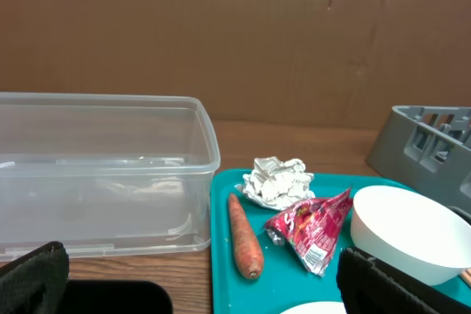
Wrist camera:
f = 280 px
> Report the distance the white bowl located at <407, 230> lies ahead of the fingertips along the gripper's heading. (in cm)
It's 15.9 centimeters.
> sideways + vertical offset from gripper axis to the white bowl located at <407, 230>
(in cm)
The gripper should go 21.2 centimeters right and 12.4 centimeters down.
